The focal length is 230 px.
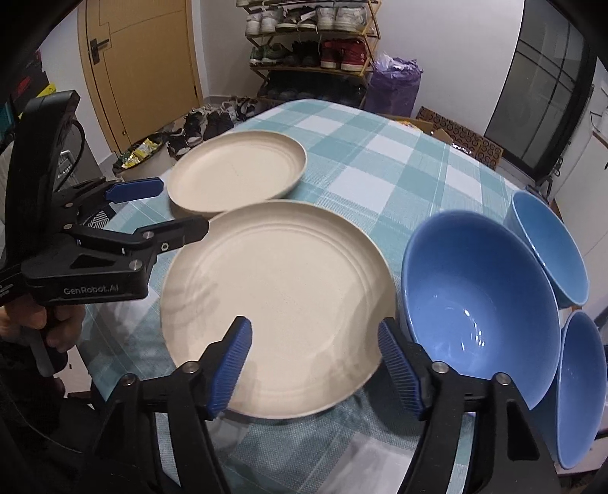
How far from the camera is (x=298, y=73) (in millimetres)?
997

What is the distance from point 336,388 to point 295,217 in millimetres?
166

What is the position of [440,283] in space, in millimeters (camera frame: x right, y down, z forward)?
(120, 20, 199)

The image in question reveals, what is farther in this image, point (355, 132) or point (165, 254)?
point (355, 132)

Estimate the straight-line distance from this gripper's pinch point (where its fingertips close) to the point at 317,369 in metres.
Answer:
0.062

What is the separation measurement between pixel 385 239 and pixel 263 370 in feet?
0.601

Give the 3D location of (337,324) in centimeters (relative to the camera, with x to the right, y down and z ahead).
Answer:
(1.9, 5.2, 19.2)

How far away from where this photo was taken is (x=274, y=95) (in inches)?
40.63

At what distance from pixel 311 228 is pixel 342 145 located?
8.39 inches

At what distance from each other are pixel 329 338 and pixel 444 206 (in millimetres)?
249

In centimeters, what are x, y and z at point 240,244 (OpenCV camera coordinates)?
(-7.4, -1.8, 22.5)

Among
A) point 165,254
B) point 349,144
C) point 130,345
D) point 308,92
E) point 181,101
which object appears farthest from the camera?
point 181,101

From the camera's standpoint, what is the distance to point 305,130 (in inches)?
15.19

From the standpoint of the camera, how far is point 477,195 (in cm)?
32.1

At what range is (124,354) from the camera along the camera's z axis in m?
0.161

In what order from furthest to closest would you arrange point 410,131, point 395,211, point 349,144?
point 410,131
point 349,144
point 395,211

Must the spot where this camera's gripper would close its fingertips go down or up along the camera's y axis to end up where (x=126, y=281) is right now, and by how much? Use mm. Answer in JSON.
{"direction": "up", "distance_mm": 28}

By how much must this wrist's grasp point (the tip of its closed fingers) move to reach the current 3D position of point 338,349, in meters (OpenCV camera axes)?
(0.018, 0.034, 0.050)

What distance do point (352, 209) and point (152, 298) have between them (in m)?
0.248

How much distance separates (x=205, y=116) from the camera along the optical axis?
1.275 m

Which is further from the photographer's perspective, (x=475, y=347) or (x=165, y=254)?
(x=165, y=254)

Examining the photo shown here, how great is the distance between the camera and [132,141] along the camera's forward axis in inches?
47.80

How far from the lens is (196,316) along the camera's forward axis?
18.3 centimetres

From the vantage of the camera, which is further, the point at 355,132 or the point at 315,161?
the point at 355,132

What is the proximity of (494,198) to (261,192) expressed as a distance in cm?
40.5

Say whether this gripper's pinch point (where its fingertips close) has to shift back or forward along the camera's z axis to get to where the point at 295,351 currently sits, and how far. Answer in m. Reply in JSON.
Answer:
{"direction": "forward", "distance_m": 0.049}

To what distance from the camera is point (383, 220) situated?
0.880 feet
